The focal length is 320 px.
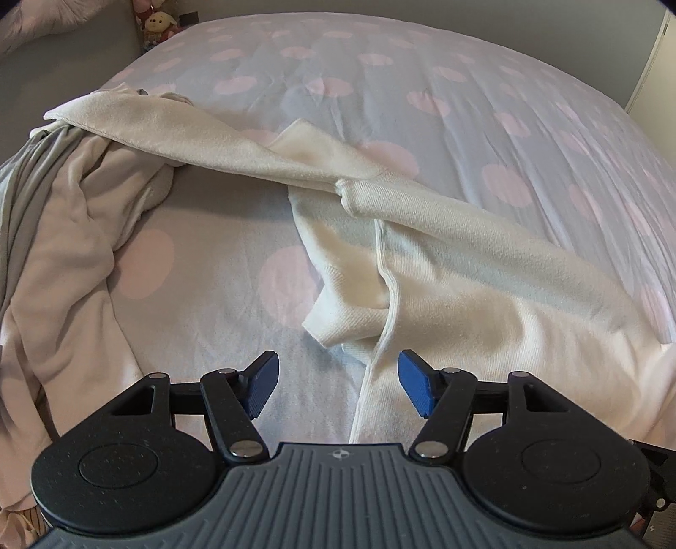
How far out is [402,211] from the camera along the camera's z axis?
23.9cm

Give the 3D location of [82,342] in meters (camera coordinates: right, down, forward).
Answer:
(-0.208, 0.049, 0.188)

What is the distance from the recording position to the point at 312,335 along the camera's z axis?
20.5cm

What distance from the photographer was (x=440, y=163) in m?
0.332

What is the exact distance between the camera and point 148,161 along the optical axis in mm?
253

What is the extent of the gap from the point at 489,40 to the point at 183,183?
1.896 m

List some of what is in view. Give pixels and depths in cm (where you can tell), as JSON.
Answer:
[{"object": "plush toy", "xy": [158, 25]}, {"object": "bed sheet", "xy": [211, 275], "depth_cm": 24.5}, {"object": "beige garment", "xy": [63, 253]}, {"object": "cream-white knit garment", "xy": [443, 262], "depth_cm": 25.8}]

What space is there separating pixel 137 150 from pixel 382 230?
249mm

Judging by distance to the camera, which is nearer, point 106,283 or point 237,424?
point 237,424

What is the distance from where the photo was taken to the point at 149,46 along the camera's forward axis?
120.9 centimetres

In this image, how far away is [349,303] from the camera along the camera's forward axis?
0.693 feet

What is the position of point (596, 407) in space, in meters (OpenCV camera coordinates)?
(0.234, 0.114, 0.197)

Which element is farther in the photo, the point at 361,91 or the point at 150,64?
the point at 150,64

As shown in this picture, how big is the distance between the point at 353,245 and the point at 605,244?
33.4cm

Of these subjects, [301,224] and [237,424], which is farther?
[301,224]

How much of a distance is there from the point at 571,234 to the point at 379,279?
256 millimetres

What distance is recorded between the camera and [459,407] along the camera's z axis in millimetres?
72

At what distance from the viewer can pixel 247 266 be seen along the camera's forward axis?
25.1cm
